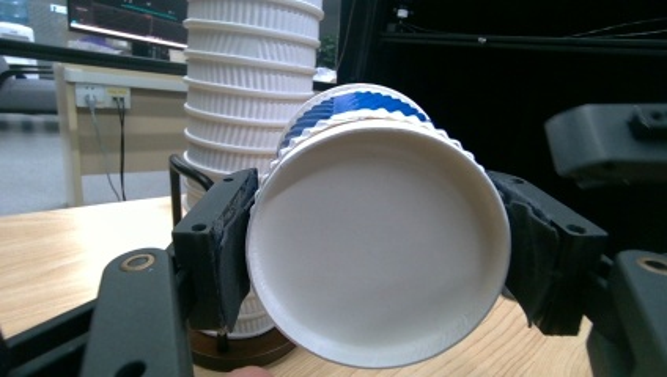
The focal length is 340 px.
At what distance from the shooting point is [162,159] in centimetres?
146.0

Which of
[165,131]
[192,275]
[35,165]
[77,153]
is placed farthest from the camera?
[35,165]

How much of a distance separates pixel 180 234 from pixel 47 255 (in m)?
0.33

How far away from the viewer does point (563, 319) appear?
0.07 meters

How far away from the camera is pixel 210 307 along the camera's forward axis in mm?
76

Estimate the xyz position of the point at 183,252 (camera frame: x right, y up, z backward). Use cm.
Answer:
(-3.2, -1.3, -7.2)

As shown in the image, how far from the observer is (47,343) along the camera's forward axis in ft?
0.20

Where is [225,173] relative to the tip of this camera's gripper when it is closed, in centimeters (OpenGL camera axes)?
(-7.0, 1.6, -7.9)

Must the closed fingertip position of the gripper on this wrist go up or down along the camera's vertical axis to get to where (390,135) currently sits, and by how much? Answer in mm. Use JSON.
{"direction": "up", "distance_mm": 19}

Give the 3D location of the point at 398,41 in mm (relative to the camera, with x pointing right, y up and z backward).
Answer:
(249, 565, -1305)

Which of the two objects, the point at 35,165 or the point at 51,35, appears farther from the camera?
the point at 35,165

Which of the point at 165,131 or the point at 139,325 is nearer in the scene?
the point at 139,325

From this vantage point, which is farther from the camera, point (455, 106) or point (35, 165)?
point (35, 165)

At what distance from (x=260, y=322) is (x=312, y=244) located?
0.18 m

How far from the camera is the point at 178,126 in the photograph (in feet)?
4.79

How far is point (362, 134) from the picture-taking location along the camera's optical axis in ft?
0.25

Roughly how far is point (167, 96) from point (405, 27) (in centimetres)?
101.4

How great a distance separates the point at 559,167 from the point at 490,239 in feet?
0.13

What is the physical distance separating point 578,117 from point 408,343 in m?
0.08

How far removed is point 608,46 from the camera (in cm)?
90.7

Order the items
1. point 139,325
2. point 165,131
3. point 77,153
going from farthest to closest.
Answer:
point 165,131
point 77,153
point 139,325

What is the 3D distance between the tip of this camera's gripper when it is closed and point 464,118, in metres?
1.26

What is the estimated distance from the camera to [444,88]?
1311 millimetres

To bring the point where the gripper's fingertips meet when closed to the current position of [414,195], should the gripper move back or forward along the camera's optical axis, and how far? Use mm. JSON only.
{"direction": "back", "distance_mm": 32}

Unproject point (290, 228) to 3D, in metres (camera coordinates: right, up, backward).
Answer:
(-0.011, -0.010, -0.084)

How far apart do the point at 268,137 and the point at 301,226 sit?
4.71 inches

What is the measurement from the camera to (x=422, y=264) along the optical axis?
0.276ft
